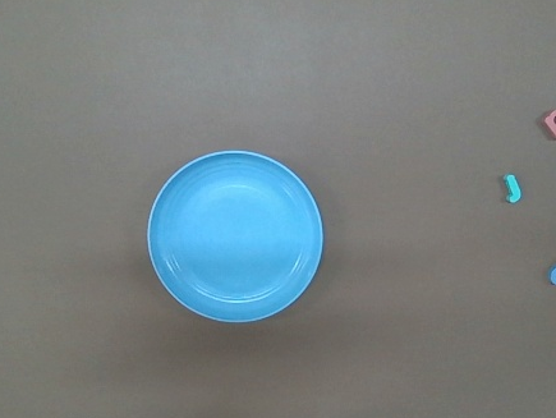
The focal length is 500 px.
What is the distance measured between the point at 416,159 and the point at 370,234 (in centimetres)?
10.2

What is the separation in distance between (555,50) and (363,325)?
383 mm

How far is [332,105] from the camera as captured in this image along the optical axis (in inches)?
22.34

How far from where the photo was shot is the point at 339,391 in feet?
2.001

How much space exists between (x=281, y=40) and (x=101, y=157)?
24.0 centimetres

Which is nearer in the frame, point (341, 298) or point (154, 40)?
point (154, 40)

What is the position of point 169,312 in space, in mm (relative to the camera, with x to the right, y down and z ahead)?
(-131, 125, 590)

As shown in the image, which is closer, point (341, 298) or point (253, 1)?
point (253, 1)

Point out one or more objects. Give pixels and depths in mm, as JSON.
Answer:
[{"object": "blue plate", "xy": [235, 238], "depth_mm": 577}]

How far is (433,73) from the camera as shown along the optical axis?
567 mm

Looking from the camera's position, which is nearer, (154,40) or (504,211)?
(154,40)

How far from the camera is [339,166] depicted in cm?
57.6

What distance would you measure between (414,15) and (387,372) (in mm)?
420

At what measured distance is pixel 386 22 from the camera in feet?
1.831

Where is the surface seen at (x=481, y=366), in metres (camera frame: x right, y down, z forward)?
(0.257, 0.199, 0.612)

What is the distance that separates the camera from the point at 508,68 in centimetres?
56.9

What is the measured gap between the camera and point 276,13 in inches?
21.75

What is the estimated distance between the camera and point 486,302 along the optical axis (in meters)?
0.602
